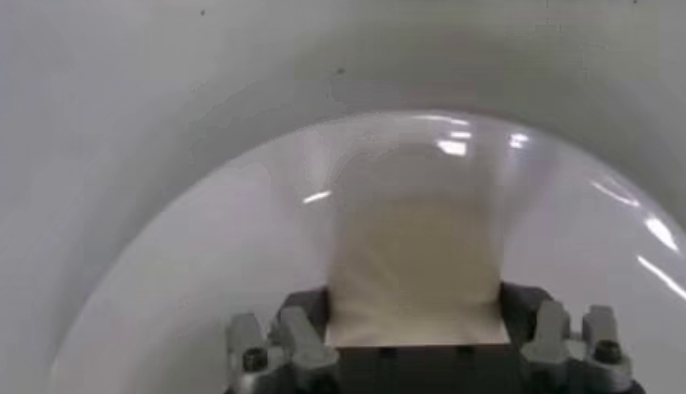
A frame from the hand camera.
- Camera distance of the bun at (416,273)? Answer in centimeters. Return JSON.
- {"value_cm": 23.7}
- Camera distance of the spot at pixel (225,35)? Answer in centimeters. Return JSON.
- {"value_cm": 26.1}
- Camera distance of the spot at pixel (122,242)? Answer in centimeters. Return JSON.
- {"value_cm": 25.8}
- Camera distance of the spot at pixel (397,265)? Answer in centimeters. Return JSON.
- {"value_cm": 23.9}
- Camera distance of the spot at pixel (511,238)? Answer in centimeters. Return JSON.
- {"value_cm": 24.8}
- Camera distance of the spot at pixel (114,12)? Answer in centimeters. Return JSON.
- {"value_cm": 26.2}
